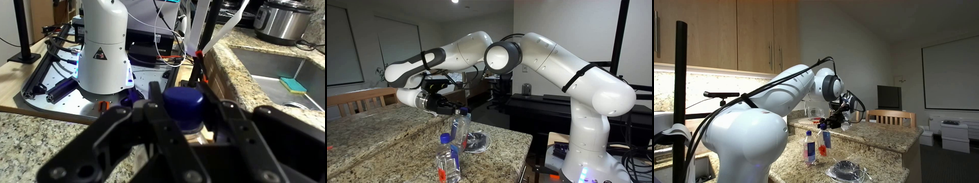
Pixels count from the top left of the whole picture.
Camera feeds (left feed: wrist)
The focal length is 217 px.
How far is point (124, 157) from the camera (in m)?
0.121
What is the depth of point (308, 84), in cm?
105.8
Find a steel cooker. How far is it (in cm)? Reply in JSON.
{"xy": [284, 20], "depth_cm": 111.6}
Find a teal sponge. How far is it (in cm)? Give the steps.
Position in the image: (293, 85)
Opposite edges: (283, 76), (301, 93)
Size in the image = sqrt((301 - 283)**2 + (93 - 76)**2) = 25 px
Physical size ~ 12.6 cm
Depth = focal length * physical size / size in the image = 217 * 12.6 / 25 = 109.4 cm
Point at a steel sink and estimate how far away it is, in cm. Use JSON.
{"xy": [269, 61], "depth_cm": 112.3}
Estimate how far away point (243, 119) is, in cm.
11.5
